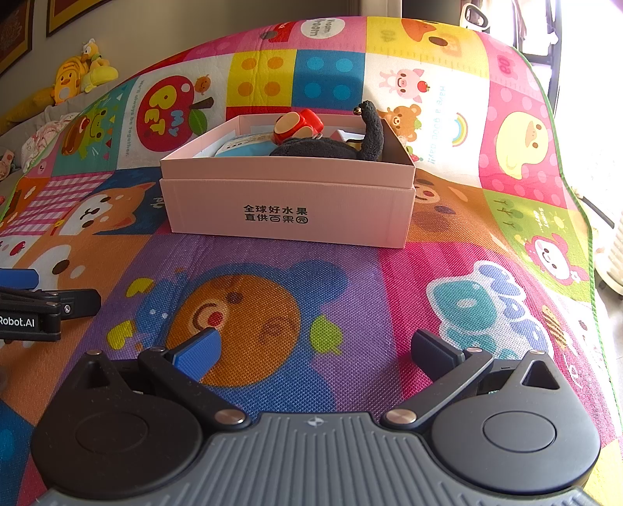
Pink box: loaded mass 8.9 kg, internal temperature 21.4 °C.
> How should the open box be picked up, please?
Keep it level and grip it gently by its sides so that nothing inside tips out.
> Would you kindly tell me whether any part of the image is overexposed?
Yes, the upper right of the image is washed out by bright light.
> By how much does the camera's distance to the point at (120,53) exceed its distance to the pink cardboard box at (288,205)?
roughly 26.7 inches
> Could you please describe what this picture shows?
A black and grey gripper faces an open pink box holding a few items, set on a colourful mat covered in cartoon animals and fruit.
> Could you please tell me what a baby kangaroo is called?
A joey
> Please compare the point at (459,100) and the point at (259,296) and say which is nearer to the camera.
the point at (259,296)
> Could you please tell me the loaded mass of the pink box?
The loaded mass of the pink box is 8.9 kg.
> How far is the black plush toy at (330,146) from where the picture was taken?
roughly 8.1 inches
